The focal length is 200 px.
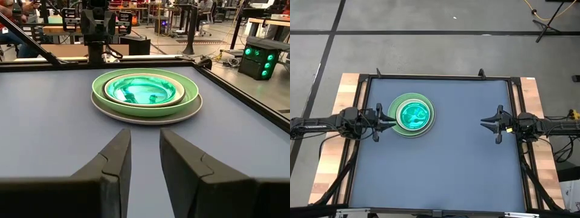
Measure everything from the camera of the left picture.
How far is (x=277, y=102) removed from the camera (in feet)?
8.332

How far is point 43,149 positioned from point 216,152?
0.278 meters

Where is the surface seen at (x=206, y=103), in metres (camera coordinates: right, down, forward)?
(0.148, -0.014, 0.492)

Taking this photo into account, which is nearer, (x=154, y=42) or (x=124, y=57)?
(x=124, y=57)

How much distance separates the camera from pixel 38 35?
1.761m

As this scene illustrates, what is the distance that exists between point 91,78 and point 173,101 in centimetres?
31.2

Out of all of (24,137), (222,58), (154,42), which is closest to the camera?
(24,137)

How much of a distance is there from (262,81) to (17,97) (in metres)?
3.449

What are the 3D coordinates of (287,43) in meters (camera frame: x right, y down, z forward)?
(2.050, -0.951, 3.054)

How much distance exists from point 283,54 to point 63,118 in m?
3.858

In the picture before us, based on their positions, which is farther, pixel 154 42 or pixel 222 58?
pixel 154 42

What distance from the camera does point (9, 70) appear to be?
62.2 cm

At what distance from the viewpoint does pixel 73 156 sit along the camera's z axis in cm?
29.0

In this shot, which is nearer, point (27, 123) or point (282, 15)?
point (27, 123)

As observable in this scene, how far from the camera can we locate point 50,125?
36.4cm

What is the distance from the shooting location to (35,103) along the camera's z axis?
440 mm

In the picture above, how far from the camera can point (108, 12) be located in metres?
0.488

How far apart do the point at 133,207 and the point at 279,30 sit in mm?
3864

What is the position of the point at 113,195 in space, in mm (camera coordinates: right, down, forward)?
(-8, 22, 49)

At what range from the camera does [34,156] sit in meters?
0.281

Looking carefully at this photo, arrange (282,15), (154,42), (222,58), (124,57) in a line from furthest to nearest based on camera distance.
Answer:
(154,42) > (222,58) > (282,15) > (124,57)

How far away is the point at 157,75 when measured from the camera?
528mm

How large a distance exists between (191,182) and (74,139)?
293 mm
